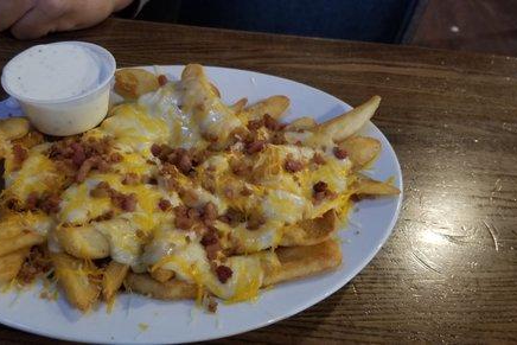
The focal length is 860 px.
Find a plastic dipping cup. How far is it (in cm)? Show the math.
Pixel: (62, 85)
Opposite edges: (1, 82), (110, 87)
Span in the image = sqrt((110 - 1)^2 + (87 - 82)^2) = 109 px
Actual span ≈ 6.9 cm
Depth = focal length * actual span / span in the image = 860 * 6.9 / 109 = 54.4 cm
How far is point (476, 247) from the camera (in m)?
0.545
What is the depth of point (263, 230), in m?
0.485
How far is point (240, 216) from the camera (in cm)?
49.7
